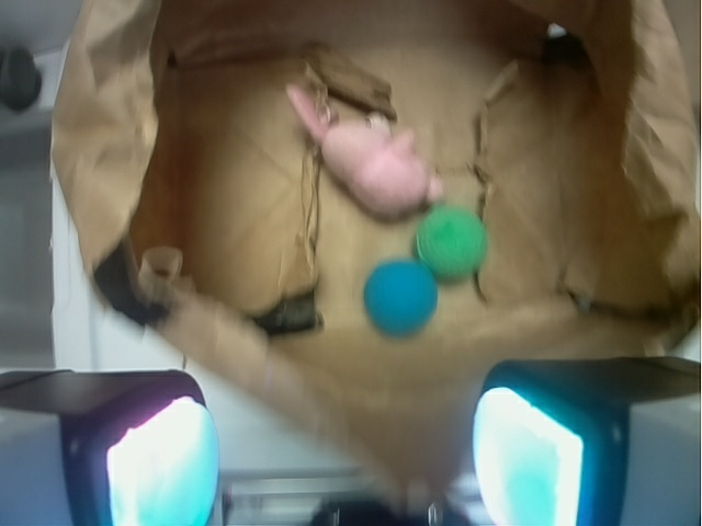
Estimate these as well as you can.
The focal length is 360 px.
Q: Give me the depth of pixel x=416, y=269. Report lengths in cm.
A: 19.6
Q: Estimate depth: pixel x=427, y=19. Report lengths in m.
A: 0.214
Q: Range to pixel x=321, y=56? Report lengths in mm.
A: 211
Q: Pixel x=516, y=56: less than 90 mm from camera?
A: no
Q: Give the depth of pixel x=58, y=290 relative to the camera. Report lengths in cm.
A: 22.4
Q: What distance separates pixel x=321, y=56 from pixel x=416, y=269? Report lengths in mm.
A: 137
